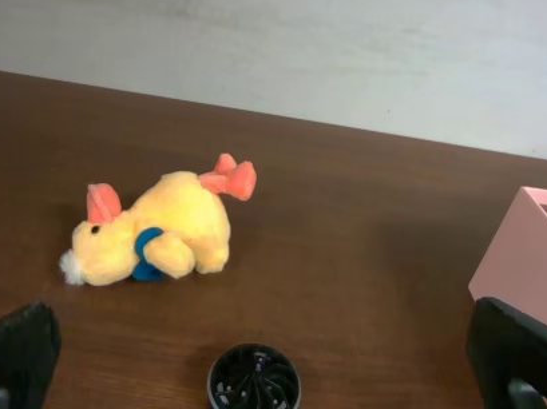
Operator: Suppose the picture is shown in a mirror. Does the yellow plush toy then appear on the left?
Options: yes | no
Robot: no
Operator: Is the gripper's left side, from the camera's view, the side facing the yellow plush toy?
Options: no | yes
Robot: yes
